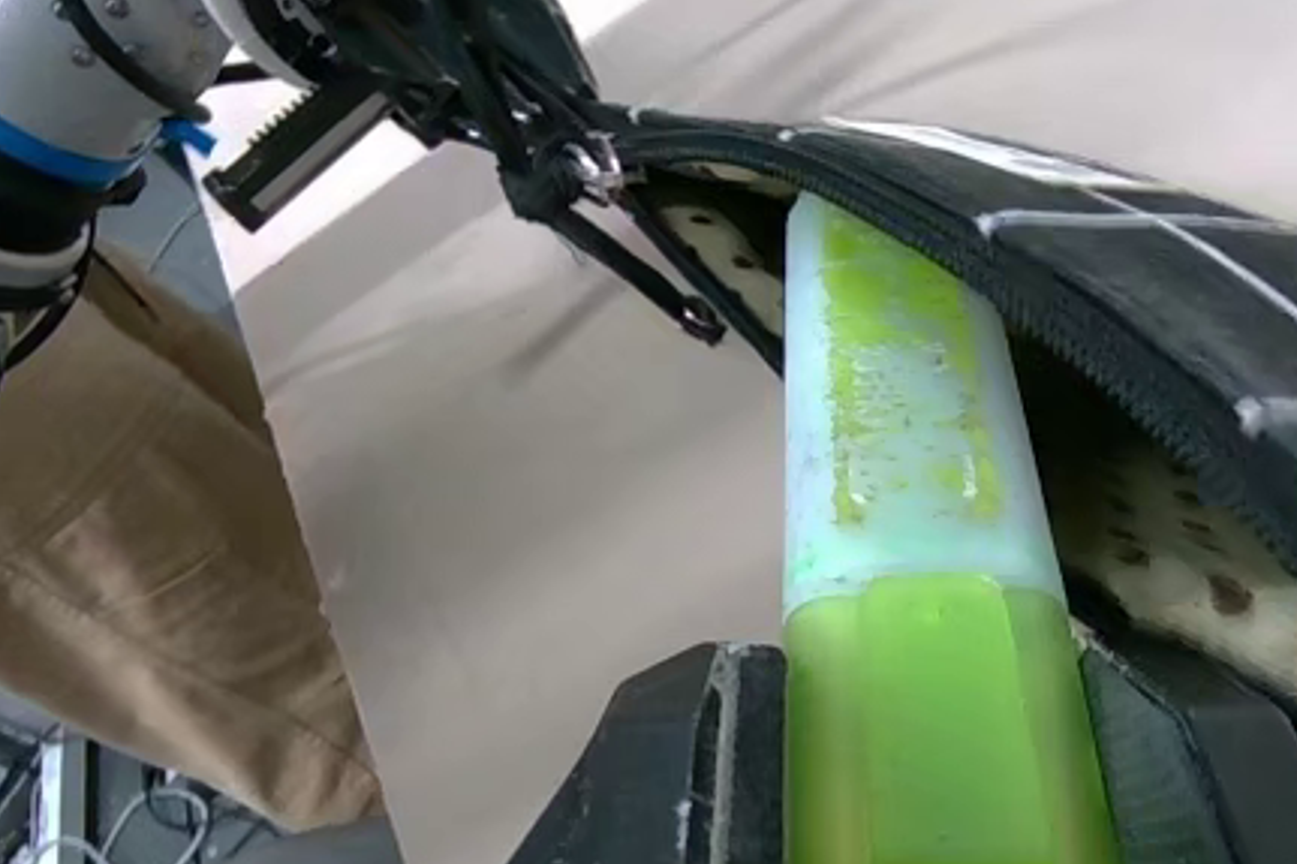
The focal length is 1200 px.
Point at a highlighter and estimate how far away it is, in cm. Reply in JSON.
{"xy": [922, 585], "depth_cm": 9.4}
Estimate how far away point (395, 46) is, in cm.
23.1
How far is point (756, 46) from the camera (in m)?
0.368
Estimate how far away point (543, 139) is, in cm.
18.3
